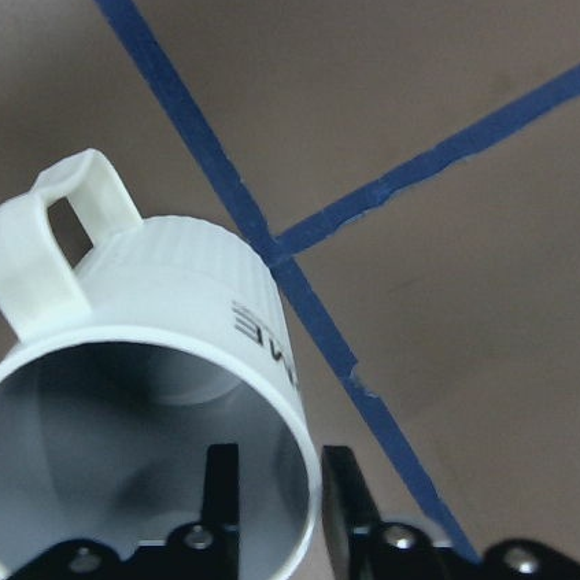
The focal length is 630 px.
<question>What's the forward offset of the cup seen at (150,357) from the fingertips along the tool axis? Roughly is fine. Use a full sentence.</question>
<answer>The axial distance from the jaws to the cup seen at (150,357) is 8 cm.</answer>
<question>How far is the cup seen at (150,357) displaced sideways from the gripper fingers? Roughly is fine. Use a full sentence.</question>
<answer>The TCP must translate sideways to align with the cup seen at (150,357), by 4 cm left.</answer>
